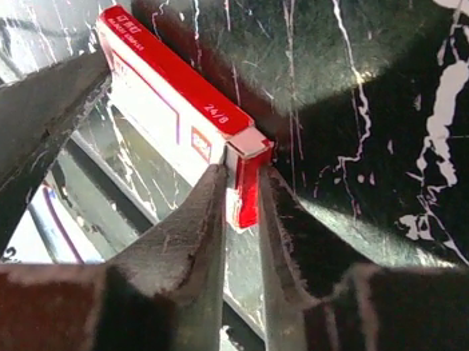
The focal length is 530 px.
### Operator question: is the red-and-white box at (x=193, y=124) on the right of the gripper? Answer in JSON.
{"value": false}

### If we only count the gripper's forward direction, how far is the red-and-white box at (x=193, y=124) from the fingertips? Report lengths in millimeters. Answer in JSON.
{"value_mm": 13}

